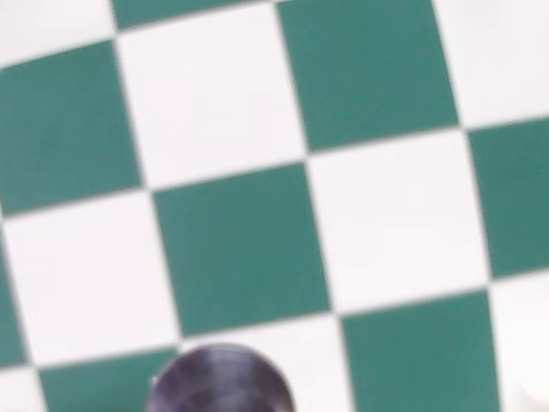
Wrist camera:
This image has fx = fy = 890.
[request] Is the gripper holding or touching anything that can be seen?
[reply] Nothing that can be seen.
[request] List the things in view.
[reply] A green and white checkered board, a dark rounded object at the bottom edge, and part of a pale object at the lower right corner.
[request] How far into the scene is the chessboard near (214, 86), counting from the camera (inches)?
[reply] 7.9 inches
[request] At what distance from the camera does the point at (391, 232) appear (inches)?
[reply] 8.0 inches
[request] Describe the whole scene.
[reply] The camera looks down closely at a surface with alternating green and white squares, like a chessboard, tilted slightly in the frame. A dark, shiny, rounded object is partly visible at the bottom, and a bit of something pale shows in the lower right corner. The picture is a little blurry, and most of the squares are empty.
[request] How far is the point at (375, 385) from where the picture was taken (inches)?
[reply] 8.1 inches
